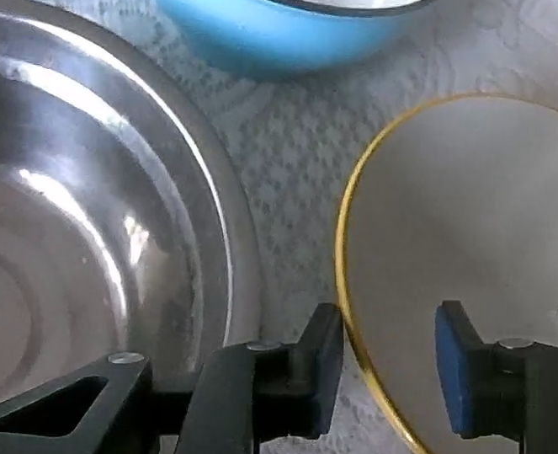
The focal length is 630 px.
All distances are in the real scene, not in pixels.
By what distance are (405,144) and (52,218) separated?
120mm

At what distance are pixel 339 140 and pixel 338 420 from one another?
12.1cm

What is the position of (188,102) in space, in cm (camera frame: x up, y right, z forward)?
(3.6, -2.7, 18.2)

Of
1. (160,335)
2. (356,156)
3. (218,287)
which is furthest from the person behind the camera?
(356,156)

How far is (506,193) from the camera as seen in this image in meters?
0.209

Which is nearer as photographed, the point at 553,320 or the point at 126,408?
the point at 126,408

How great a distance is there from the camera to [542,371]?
0.294 feet

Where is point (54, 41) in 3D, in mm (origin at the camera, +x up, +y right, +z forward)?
(54, -71, 180)

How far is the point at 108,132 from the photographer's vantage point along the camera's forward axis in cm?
19.0

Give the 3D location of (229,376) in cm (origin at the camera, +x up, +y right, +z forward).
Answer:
(-2.3, -0.8, 9.4)

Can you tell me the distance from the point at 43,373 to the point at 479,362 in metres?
0.138

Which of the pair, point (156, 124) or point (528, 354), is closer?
point (528, 354)

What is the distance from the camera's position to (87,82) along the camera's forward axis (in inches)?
7.30

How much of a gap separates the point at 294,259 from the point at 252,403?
151 mm

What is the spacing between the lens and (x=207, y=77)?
0.270m

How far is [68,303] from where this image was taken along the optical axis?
19.8cm

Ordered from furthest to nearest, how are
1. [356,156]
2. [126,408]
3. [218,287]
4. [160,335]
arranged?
[356,156] > [160,335] > [218,287] > [126,408]

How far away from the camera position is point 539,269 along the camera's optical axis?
0.691ft

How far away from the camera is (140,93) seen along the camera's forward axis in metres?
0.180

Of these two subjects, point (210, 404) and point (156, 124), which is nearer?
point (210, 404)

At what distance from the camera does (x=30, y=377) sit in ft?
0.605

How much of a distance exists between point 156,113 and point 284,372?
0.101 m

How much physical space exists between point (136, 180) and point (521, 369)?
131 mm
